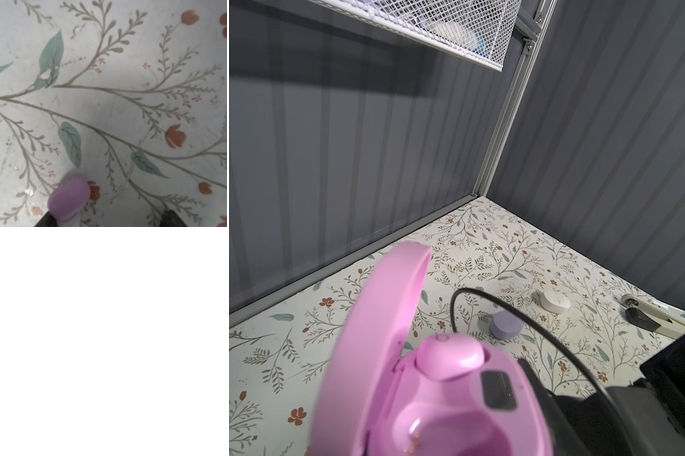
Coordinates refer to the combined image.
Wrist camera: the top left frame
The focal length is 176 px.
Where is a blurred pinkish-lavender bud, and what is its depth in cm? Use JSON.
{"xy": [69, 198], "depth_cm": 8.6}
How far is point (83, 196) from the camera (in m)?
0.089
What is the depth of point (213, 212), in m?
0.095
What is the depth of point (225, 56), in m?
0.087
